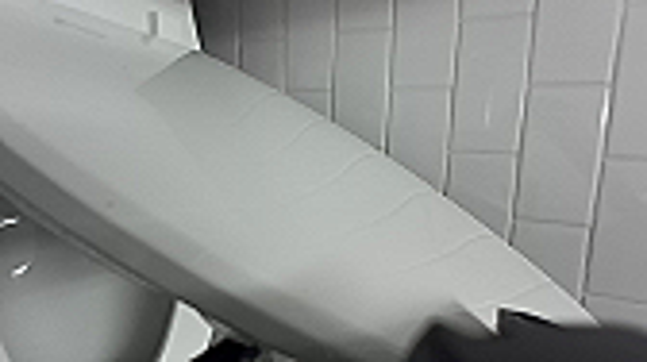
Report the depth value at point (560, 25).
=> It's 0.376 metres away.
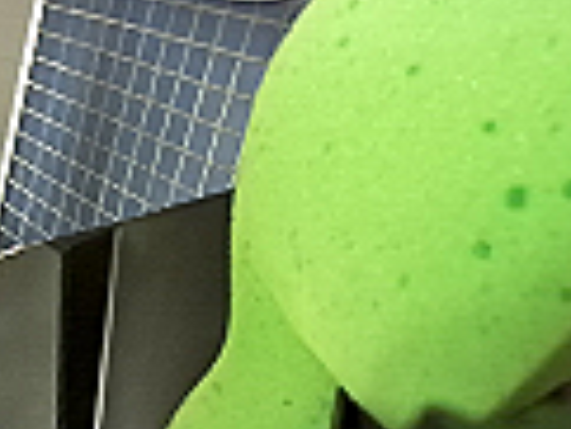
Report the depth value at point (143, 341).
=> It's 0.331 metres away.
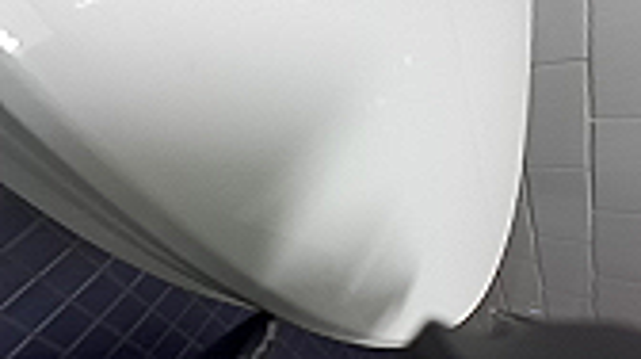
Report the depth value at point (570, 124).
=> It's 0.435 metres away.
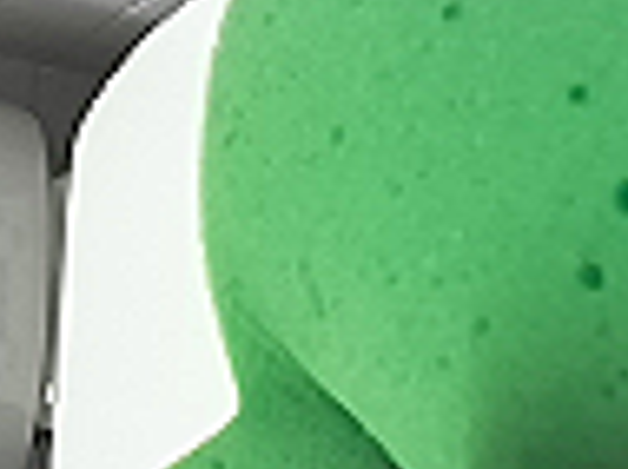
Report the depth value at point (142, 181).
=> It's 0.297 metres away.
